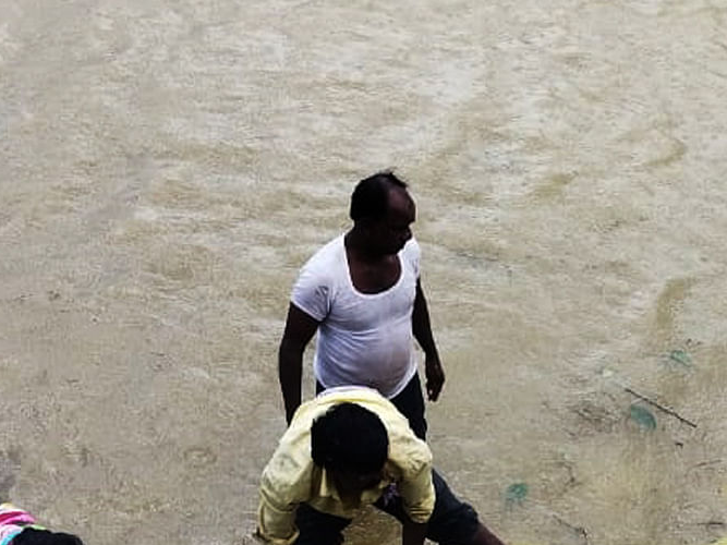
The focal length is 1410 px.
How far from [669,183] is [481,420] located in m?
1.86

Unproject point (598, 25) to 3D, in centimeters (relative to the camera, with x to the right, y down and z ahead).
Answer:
(126, -132, 748)

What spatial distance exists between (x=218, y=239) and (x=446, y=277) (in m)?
0.96

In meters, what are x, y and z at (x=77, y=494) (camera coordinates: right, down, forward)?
(-0.92, 0.72, 4.62)

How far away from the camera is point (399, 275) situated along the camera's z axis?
3.99 m

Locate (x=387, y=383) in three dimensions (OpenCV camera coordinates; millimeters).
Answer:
(72, 324, 4136)

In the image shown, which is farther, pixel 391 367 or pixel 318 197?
pixel 318 197

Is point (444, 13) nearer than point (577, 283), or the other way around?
point (577, 283)

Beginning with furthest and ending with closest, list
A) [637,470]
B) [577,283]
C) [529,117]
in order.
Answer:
1. [529,117]
2. [577,283]
3. [637,470]

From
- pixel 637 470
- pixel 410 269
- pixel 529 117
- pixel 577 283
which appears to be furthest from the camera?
pixel 529 117

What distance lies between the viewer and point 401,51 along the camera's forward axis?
713 centimetres

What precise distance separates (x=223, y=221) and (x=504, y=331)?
1323mm

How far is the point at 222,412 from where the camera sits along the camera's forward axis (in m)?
4.96

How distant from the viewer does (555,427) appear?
4.94m

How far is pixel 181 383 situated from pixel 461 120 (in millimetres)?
2205

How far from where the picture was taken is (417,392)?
4.35 meters

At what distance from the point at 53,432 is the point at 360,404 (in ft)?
5.54

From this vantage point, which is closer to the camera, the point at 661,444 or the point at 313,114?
the point at 661,444

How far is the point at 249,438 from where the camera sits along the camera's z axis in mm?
4848

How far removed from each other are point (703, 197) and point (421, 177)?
1.26 metres

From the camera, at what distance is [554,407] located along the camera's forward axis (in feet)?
16.5

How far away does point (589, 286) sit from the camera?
18.5 ft

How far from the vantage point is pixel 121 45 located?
7.16 meters
